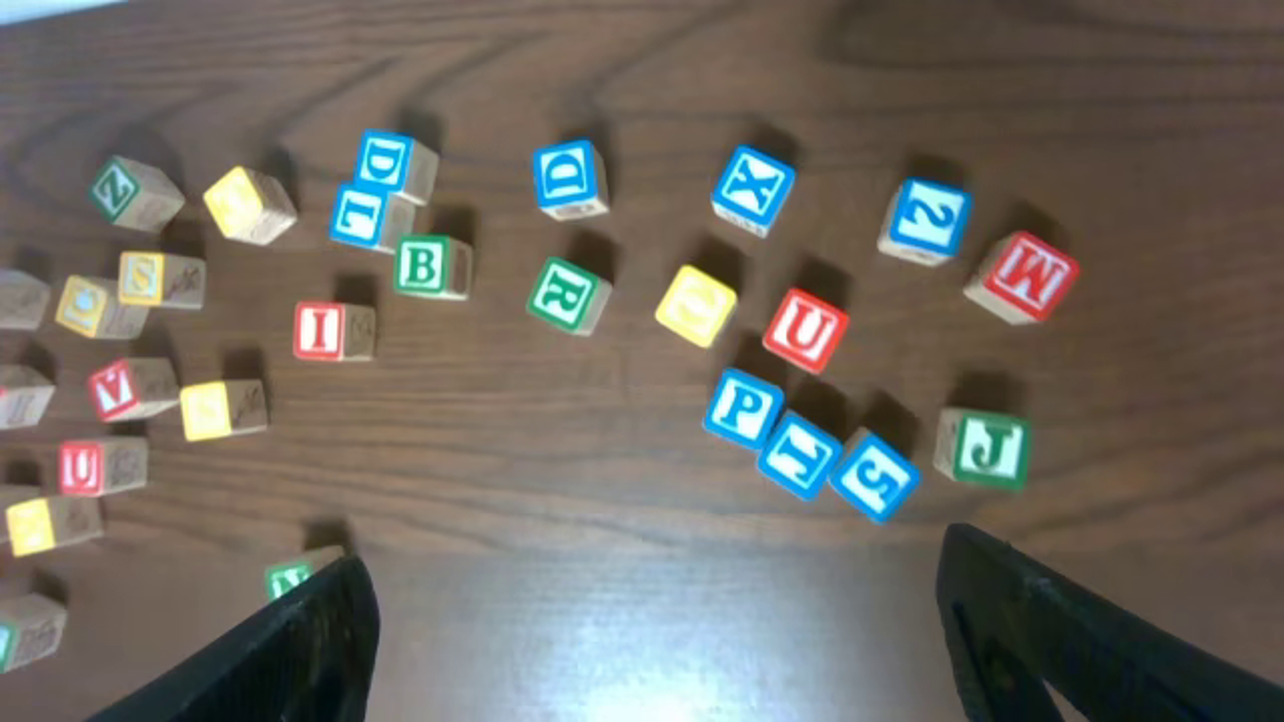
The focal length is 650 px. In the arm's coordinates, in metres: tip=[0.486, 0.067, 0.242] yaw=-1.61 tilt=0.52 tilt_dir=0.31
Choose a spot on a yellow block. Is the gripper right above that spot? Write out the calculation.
Yellow block: pixel (203, 400)
Spot straight below the gripper: (729, 453)
Error right in the picture: about -0.292 m
Error up in the picture: about 0.024 m
Picture right, in the arm's axes = (cos(yaw), sin(yaw)) = (cos(-1.61), sin(-1.61)) = (-0.039, -0.999)
Picture up, in the arm's axes = (-sin(yaw), cos(yaw)) = (0.999, -0.039)
Move = error right * picture right + error up * picture up = -0.292 * (-0.039, -0.999) + 0.024 * (0.999, -0.039) = (0.035, 0.291) m
New position = tip + move = (0.486, 0.067) + (0.035, 0.291) = (0.521, 0.358) m
Length of the move = sqrt(0.035^2 + 0.291^2) = 0.293 m
Lined up (within 0.02 m)? 0.293 >= 0.02, so no
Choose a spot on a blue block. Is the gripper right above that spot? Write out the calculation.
Blue block: pixel (747, 402)
Spot straight below the gripper: (729, 453)
Error right in the picture: about 0.010 m
Error up in the picture: about 0.027 m
Picture right, in the arm's axes = (cos(yaw), sin(yaw)) = (cos(-1.61), sin(-1.61)) = (-0.039, -0.999)
Picture up, in the arm's axes = (-sin(yaw), cos(yaw)) = (0.999, -0.039)
Move = error right * picture right + error up * picture up = 0.010 * (-0.039, -0.999) + 0.027 * (0.999, -0.039) = (0.027, -0.011) m
New position = tip + move = (0.486, 0.067) + (0.027, -0.011) = (0.513, 0.056) m
Length of the move = sqrt(0.027^2 + (-0.011)^2) = 0.029 m
Lined up (within 0.02 m)? 0.029 >= 0.02, so no
